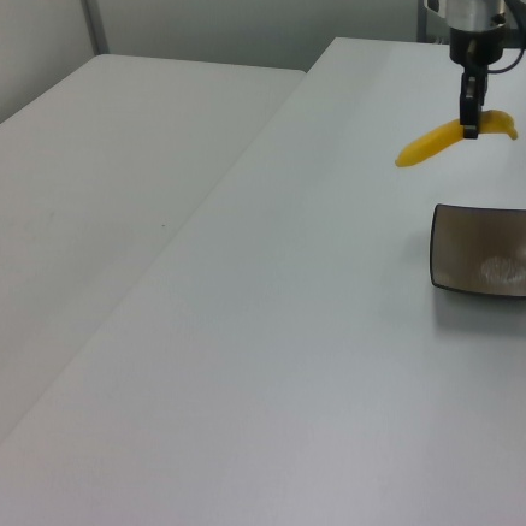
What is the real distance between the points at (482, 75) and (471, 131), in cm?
8.9
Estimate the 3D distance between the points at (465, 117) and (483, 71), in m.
0.073
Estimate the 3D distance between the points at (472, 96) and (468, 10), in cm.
12.0
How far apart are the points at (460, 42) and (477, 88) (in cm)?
7.2
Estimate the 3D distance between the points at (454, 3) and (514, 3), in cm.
12.6
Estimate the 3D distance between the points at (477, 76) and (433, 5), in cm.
12.0
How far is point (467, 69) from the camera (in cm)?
104.0
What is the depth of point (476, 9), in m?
0.976
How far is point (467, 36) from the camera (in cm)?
101.6
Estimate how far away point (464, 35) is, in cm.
102.0
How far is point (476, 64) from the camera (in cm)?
103.2
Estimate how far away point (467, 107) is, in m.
1.056
